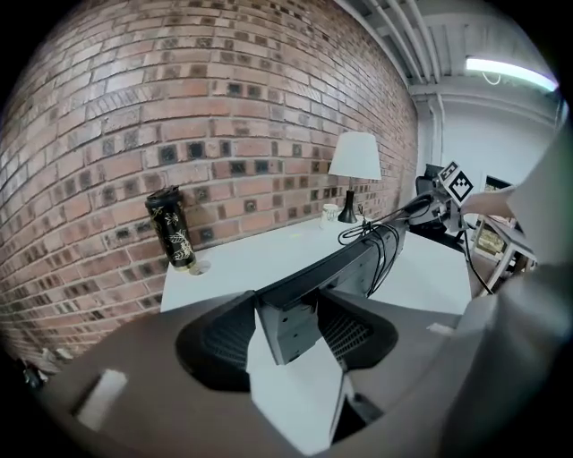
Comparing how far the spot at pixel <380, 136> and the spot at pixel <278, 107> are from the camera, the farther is the spot at pixel <380, 136>.
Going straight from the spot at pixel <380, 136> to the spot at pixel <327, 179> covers 698 millimeters.
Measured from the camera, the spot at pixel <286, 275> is 295 millimeters away.
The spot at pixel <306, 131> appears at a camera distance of 455 millimeters.
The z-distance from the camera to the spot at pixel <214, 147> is 318 millimeters.
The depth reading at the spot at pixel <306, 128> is 450 millimeters.
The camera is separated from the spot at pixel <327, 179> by 591 millimeters.
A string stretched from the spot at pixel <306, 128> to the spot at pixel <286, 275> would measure 517 millimeters.
